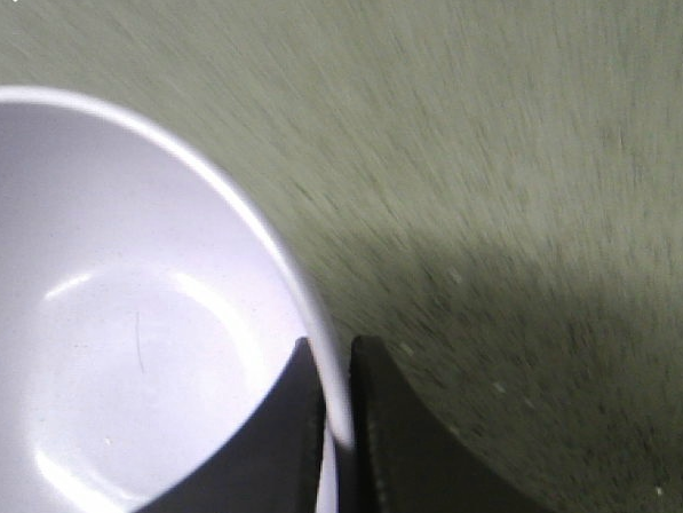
The distance from the camera to the spot at pixel 497,159 is 0.302 meters.
The distance from the camera to the spot at pixel 674,322 is 0.258 meters.
The distance from the camera to the spot at pixel 37,287 is 0.158 meters.
The distance from the camera to the spot at pixel 260,325 is 0.152 meters.
The distance from the camera to the spot at pixel 30,109 is 0.120 meters.
The distance from the camera to the spot at pixel 60,491 is 0.154 meters.
The spot at pixel 363,48 appears at a camera distance of 0.342 meters.
